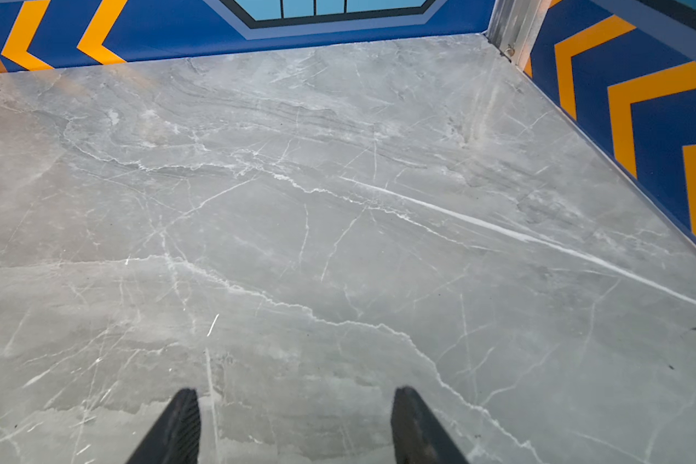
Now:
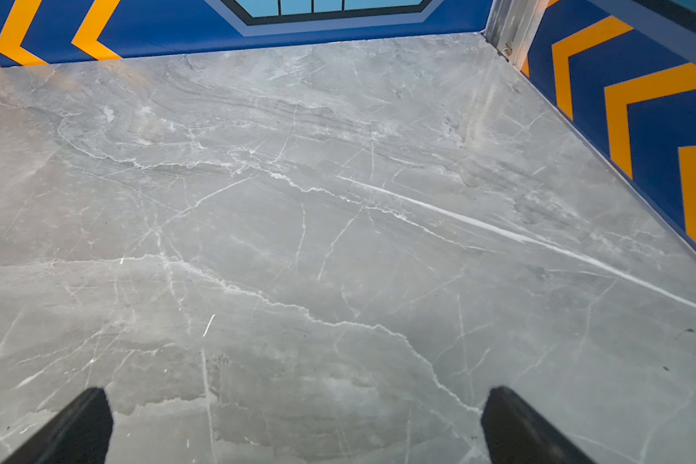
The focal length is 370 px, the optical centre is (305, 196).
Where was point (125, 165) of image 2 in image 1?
[129, 167]
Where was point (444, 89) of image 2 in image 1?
[446, 90]
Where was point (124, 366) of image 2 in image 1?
[129, 365]
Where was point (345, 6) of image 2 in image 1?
[348, 8]
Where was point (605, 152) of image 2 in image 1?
[608, 151]
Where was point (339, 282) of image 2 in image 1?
[342, 282]
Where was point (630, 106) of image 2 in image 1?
[633, 105]
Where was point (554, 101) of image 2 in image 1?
[557, 101]
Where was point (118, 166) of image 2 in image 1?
[123, 169]
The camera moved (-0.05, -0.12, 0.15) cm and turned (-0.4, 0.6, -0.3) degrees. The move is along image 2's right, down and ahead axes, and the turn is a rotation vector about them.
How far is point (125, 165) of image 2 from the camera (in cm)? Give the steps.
Same point in image 1: (129, 167)
Lens distortion: small
With the camera's turn undone = (129, 167) rotated by (0.4, -0.6, 0.3) degrees = (124, 163)
Parallax in y = 163 − 165 = -2 px, too small to triangulate
Depth ≈ 27.7 cm
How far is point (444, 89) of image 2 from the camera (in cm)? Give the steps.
Same point in image 1: (446, 90)
Lens distortion: small
With the camera's turn undone = (446, 90) rotated by (0.4, -0.6, 0.3) degrees = (442, 88)
Parallax in x = 442 − 444 = -2 px, too small to triangulate
Depth ≈ 33.7 cm
